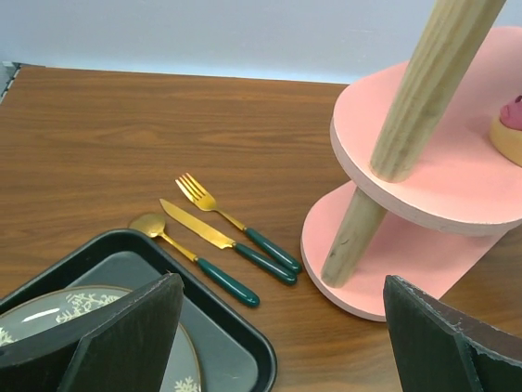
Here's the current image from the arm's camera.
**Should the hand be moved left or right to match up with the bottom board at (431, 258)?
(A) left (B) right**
B

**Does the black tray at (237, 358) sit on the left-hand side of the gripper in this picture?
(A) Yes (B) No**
A

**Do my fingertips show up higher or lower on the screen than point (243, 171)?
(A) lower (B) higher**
A

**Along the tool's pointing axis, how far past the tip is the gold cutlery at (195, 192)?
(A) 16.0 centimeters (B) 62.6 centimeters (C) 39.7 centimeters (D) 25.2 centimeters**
D

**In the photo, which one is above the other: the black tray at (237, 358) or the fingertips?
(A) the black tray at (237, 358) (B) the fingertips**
B

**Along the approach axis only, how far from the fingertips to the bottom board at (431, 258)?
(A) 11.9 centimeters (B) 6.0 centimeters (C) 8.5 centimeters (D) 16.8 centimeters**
D

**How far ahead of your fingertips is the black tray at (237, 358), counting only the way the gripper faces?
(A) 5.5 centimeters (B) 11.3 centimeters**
A

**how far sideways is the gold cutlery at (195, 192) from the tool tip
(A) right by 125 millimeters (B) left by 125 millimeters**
B

